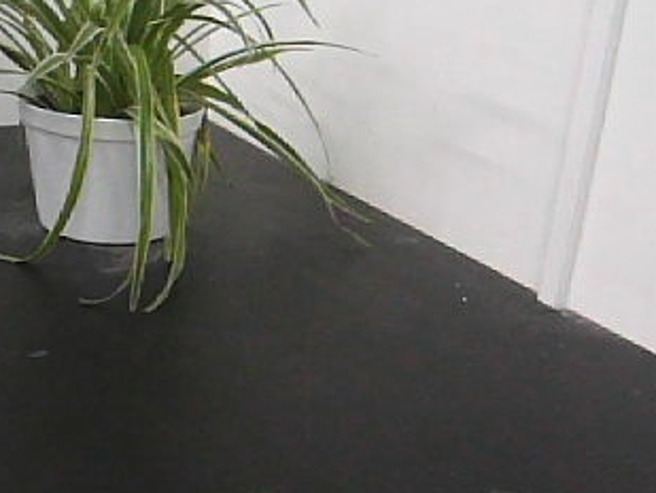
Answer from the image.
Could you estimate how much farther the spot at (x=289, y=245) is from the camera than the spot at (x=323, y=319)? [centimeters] 16.7 cm.
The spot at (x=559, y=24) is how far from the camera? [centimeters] 98.6 cm.
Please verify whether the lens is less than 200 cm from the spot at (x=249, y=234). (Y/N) Y.
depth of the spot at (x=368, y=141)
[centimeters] 125.1 cm.
